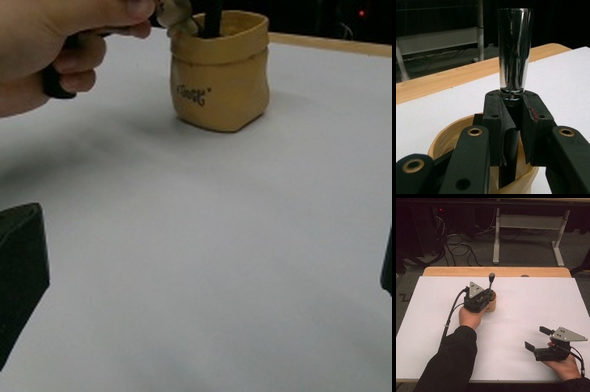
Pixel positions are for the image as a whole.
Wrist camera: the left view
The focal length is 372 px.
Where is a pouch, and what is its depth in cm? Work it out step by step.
Pixel: (218, 72)
Opposite edges: (171, 71), (266, 71)
Size in pixels = 266 - 171 = 95 px
Real size ~ 7.7 cm
Depth = focal length * real size / size in pixels = 372 * 7.7 / 95 = 30.2 cm
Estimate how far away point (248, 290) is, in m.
0.183
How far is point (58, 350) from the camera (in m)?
0.172
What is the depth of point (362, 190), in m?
0.230
